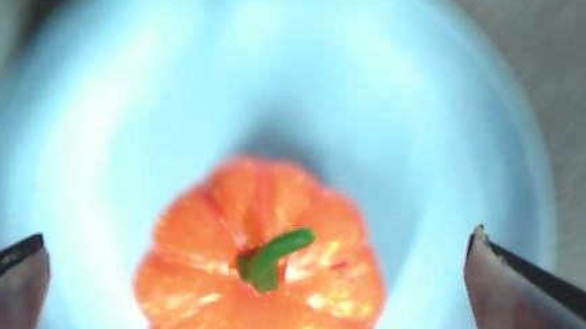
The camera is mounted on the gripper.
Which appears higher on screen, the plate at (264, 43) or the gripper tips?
the plate at (264, 43)
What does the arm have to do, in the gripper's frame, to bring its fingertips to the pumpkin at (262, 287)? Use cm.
right: 0.1 cm; down: 3.4 cm; forward: 3.5 cm
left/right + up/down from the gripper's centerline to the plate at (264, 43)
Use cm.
right: 0.3 cm; up: 1.8 cm
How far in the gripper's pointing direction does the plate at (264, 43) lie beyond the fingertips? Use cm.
~12.1 cm
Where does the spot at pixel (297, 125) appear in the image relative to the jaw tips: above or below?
above
